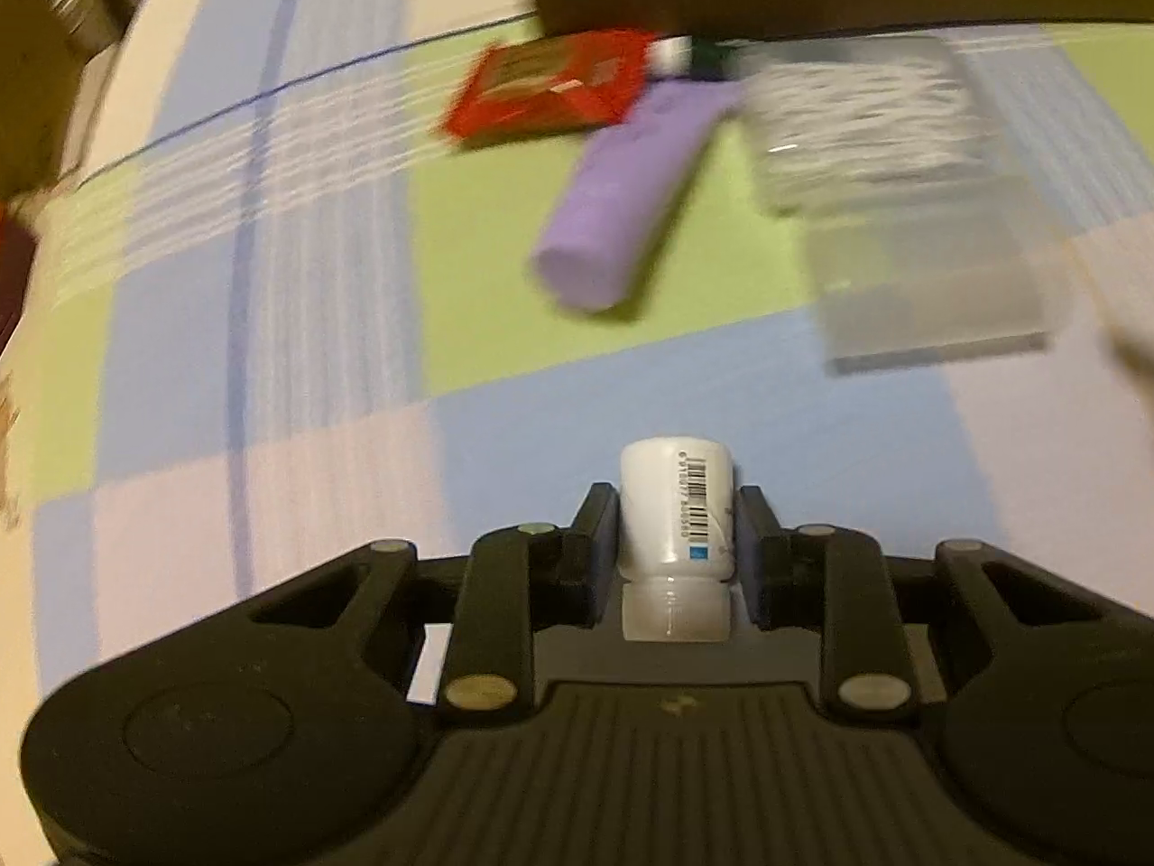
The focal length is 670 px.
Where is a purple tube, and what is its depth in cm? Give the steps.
Location: (634, 168)
Opposite edges: (583, 154), (669, 204)
Size in the image = sqrt((669 - 583)**2 + (204 - 154)**2) = 99 px
True size ~ 3.0 cm
Depth = focal length * true size / size in the image = 670 * 3.0 / 99 = 20.3 cm
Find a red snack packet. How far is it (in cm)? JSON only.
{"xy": [558, 82], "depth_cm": 20.8}
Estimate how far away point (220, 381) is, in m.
0.19
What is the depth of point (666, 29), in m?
0.23
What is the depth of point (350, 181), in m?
0.23
